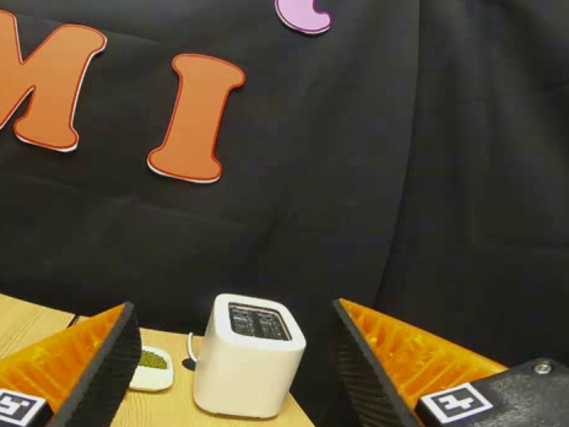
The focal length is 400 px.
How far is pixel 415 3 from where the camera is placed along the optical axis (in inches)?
33.18

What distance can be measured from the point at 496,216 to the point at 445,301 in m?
0.226

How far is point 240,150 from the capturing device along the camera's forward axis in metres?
0.763

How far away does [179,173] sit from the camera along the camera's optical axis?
0.733 metres

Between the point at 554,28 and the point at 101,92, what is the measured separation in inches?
37.43

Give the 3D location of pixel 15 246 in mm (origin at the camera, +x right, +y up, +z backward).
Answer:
(-532, -104, -660)

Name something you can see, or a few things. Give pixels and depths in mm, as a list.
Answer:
- toaster [248,353]: 549 mm

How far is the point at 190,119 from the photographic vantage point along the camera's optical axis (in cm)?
71.3

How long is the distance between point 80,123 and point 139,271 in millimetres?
357

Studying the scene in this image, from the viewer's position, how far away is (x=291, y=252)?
0.845 metres

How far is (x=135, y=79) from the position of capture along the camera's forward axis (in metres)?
0.659

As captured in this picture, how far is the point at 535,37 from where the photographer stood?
64.2 centimetres

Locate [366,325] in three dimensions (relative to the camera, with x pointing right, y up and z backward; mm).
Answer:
(32, -50, -143)

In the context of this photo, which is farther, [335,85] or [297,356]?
[335,85]

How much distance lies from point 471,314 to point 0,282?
0.976 meters

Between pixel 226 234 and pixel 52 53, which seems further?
pixel 226 234

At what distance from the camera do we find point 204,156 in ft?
2.433
